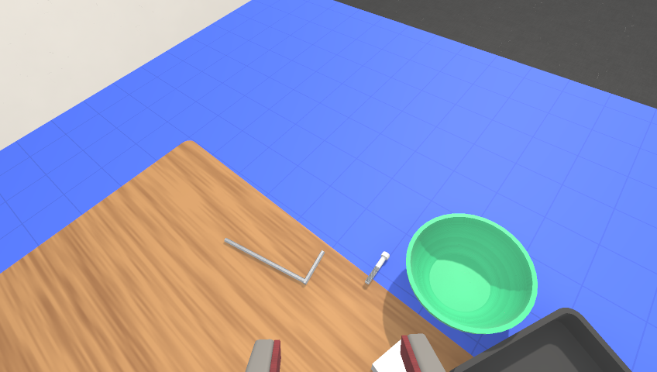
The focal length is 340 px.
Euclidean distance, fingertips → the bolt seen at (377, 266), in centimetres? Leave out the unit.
12.3
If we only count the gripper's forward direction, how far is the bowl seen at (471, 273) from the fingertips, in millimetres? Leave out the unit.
103
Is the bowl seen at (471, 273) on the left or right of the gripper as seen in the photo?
right
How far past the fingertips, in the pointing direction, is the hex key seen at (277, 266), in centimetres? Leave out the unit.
12.5
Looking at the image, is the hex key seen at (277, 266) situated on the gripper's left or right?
left
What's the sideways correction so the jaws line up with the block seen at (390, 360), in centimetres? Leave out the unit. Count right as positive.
3.4
